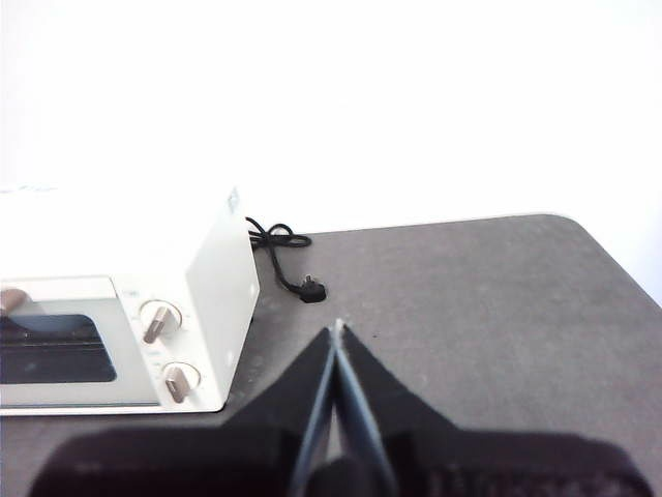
Input: Depth difference? the point at x=279, y=247 vs. the point at x=159, y=30. I need it in cm. A rough figure will do.
Output: 13 centimeters.
Input: Guess how far the oven at pixel x=207, y=269 is from the lens. I need it in cm. A rough figure will do.
Output: 44 centimeters.
Input: please estimate depth for the point at x=94, y=199
I need it in cm. A rough figure will do.
Output: 51 centimeters.
Input: I need the actual distance from the point at x=159, y=30 to the oven at pixel x=207, y=269, not the on-screen one. I need it in cm. A rough figure will do.
Output: 42 centimeters.
Input: How much is the distance from the point at x=94, y=199 to the point at x=334, y=100 (cm)? A rough figure will do.
Output: 38 centimeters.
Input: Checking: how far is the point at x=334, y=100 from my camera right now (cm)? A rough figure will do.
Output: 73 centimeters.
Input: So how far away from us is the point at x=445, y=42 in this picture (cm)? A rough figure will do.
Output: 69 centimeters.
Input: depth from camera for the point at x=254, y=419
I need it in cm. A rough figure will do.
Output: 8 centimeters.
